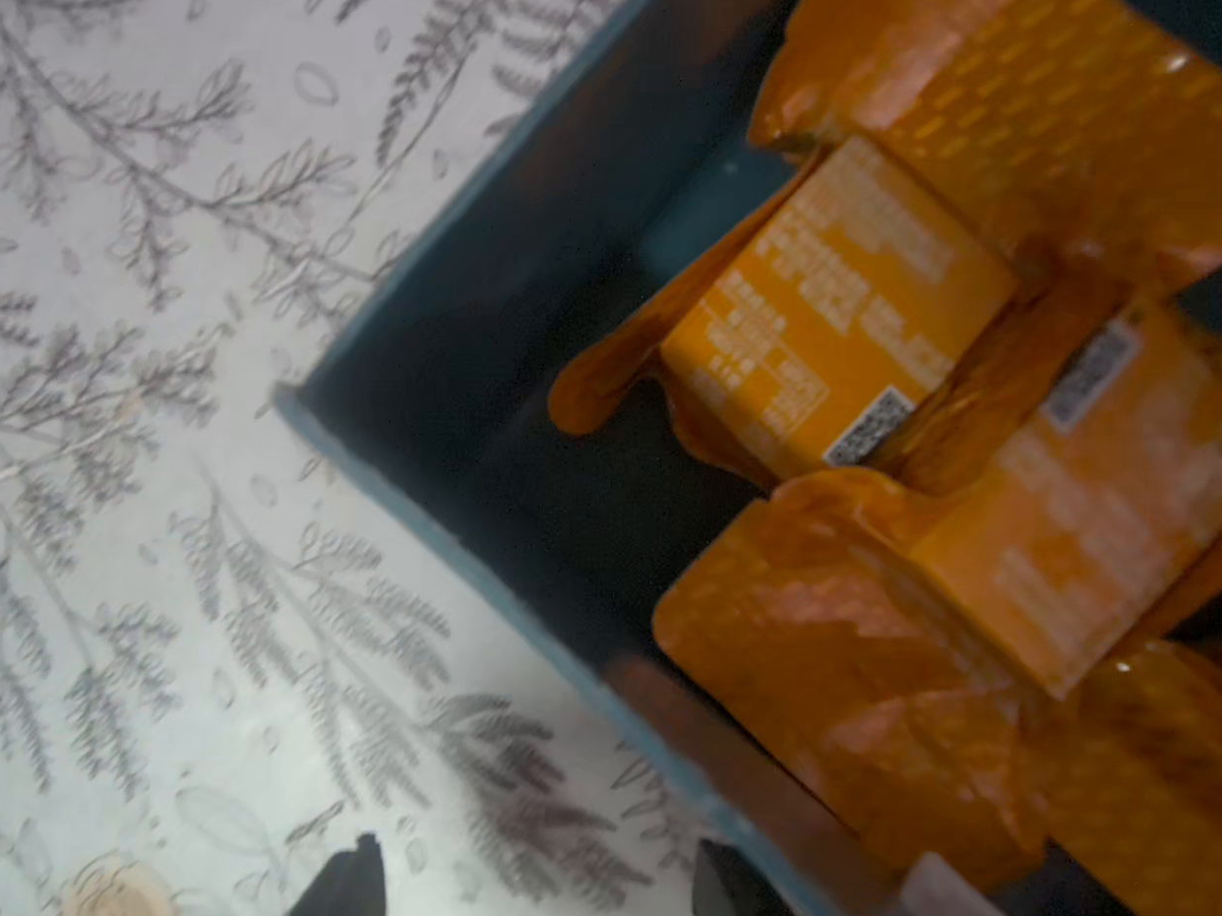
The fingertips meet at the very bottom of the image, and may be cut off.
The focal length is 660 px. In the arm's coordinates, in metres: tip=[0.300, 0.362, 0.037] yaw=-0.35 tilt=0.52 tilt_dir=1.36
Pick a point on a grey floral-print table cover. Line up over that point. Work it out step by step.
Grey floral-print table cover: at (30, 661)
Going straight down, the gripper lands at: (547, 821)
Error right in the image ~ -0.107 m
Error up in the image ~ 0.025 m
Image right, in the arm's axes = (cos(yaw), sin(yaw)) = (cos(-0.35), sin(-0.35)) = (0.939, -0.343)
Image up, in the arm's axes = (-sin(yaw), cos(yaw)) = (0.343, 0.939)
Move = error right * image right + error up * image up = -0.107 * (0.939, -0.343) + 0.025 * (0.343, 0.939) = (-0.092, 0.060) m
Target = tip + move = (0.300, 0.362) + (-0.092, 0.060) = (0.208, 0.422) m
Length of the move = sqrt((-0.092)**2 + 0.060**2) = 0.110 m
Lined up to begin with (within 0.02 m)? 0.110 >= 0.02, so no
